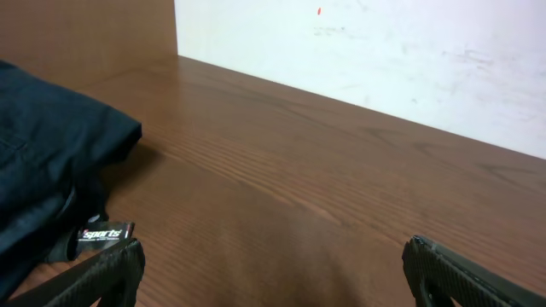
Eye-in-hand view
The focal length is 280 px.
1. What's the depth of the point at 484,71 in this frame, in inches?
The camera sees the point at 484,71 at a depth of 19.1 in.
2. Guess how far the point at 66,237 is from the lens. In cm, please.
Along the camera's viewing axis, the point at 66,237 is 25.8 cm out.
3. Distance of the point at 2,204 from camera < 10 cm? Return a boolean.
False
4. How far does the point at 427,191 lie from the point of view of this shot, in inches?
Along the camera's viewing axis, the point at 427,191 is 15.3 in out.
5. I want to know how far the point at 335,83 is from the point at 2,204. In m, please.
Going straight from the point at 335,83 to the point at 2,204 covers 0.550 m.
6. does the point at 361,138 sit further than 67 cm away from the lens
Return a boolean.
False
